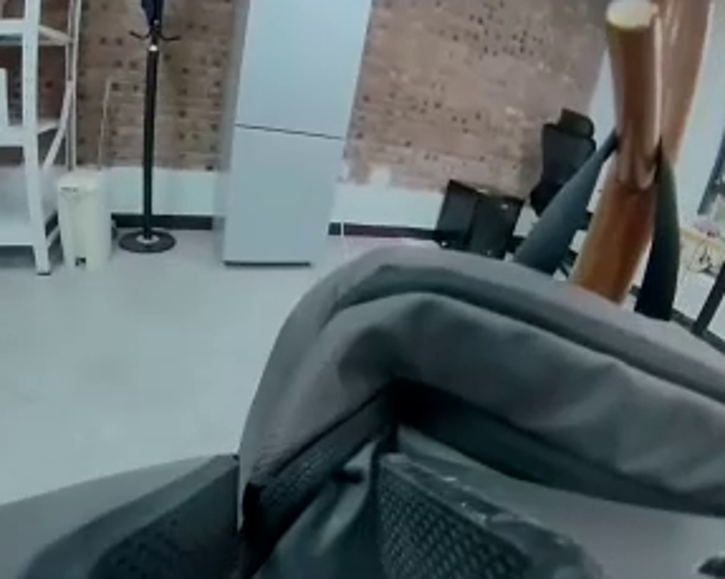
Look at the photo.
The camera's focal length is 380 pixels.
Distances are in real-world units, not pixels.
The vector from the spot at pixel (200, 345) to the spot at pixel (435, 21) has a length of 2.282 meters.
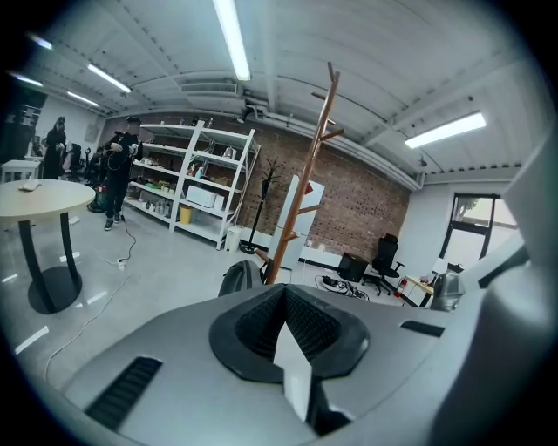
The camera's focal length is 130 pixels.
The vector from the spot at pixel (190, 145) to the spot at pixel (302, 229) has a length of 2.235 meters.
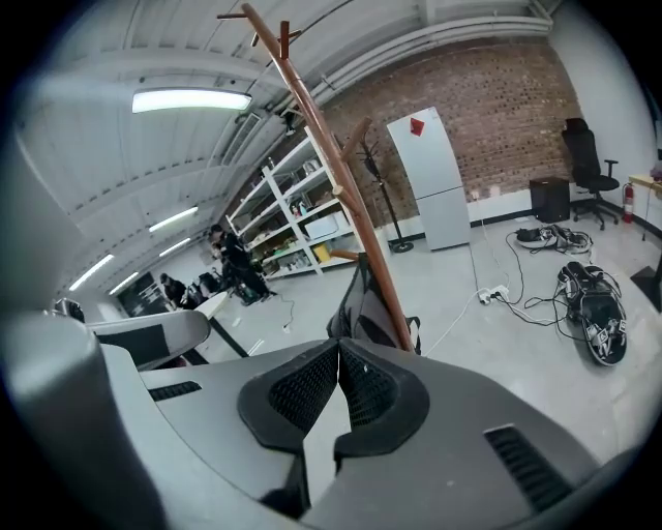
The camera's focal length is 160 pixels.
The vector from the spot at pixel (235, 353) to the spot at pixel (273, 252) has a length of 2.058 meters.
